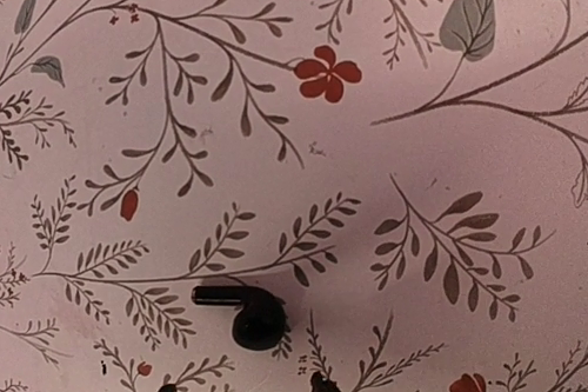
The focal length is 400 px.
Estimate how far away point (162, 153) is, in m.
0.13
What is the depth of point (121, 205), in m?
0.14
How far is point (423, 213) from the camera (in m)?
0.10
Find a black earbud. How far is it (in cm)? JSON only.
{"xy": [259, 325], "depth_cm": 11.1}
